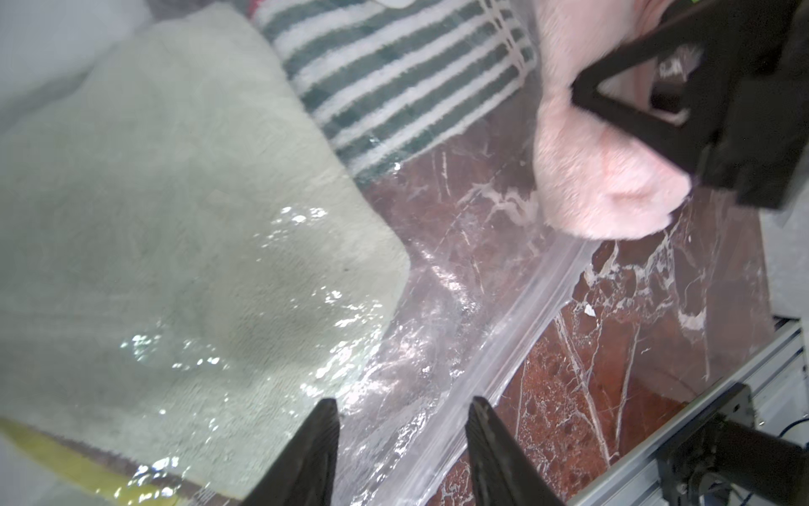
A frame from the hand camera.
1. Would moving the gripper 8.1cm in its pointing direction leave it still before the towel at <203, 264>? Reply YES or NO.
NO.
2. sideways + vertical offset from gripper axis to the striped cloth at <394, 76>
0.4cm to the left and 9.8cm up.
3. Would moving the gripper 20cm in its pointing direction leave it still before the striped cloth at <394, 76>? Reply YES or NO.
NO.
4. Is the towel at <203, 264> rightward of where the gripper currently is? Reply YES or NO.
NO.
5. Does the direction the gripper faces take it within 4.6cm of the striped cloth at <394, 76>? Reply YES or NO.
NO.
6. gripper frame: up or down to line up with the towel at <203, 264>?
Up.
